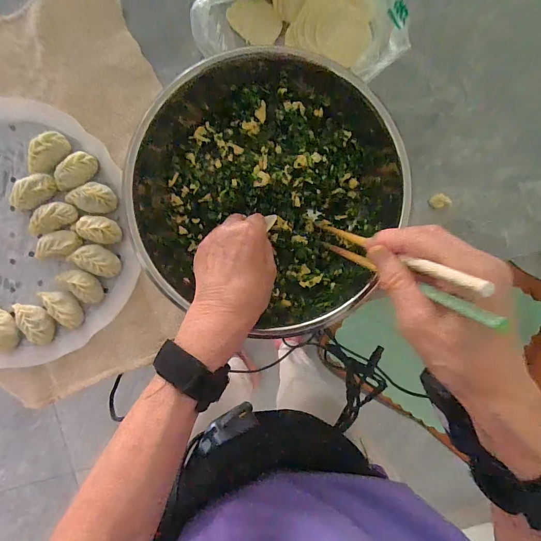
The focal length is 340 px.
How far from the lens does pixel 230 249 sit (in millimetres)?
274

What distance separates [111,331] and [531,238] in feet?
1.61

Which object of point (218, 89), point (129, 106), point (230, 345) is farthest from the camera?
point (129, 106)

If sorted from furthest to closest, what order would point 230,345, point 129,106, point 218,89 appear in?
1. point 129,106
2. point 218,89
3. point 230,345

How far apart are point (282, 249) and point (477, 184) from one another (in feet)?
0.79

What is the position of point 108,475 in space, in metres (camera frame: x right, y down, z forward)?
(-0.100, 0.126, 0.207)

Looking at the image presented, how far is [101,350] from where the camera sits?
1.241 ft

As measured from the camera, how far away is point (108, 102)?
37.2cm

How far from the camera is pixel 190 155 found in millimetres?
352

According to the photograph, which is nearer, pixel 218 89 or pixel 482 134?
pixel 218 89

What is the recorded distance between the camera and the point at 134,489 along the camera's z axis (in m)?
0.20

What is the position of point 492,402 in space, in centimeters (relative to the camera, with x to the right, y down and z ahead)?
(11.9, 7.1, 17.9)

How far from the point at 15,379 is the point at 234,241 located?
1.041 ft

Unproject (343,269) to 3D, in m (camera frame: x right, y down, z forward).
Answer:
(0.077, -0.001, 0.357)

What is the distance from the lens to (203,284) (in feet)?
0.90

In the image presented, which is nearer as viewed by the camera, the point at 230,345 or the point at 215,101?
the point at 230,345

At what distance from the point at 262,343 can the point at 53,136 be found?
832mm

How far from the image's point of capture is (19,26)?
375 millimetres

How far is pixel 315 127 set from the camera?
1.140 feet

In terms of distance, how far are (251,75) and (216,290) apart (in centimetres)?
21.3

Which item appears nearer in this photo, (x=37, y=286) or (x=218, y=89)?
(x=218, y=89)

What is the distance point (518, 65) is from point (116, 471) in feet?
1.82

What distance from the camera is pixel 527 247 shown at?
0.39m
